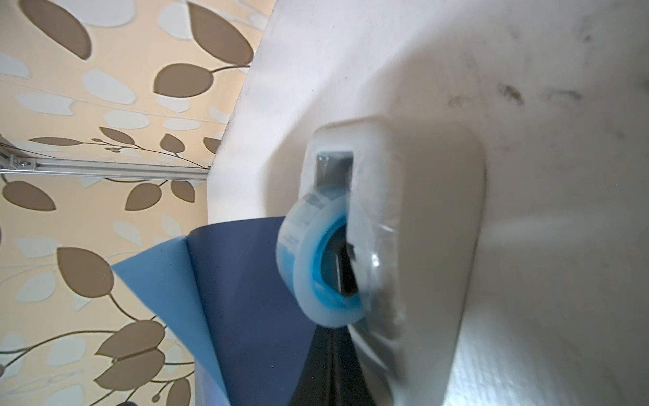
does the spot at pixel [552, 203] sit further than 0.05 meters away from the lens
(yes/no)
yes
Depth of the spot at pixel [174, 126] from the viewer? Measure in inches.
approximately 20.2 inches
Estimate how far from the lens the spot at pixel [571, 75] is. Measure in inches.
approximately 2.6 inches
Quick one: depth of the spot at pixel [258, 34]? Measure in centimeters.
approximately 32.9 centimeters
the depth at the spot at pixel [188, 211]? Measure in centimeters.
approximately 74.8 centimeters
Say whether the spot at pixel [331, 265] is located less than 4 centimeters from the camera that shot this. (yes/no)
no
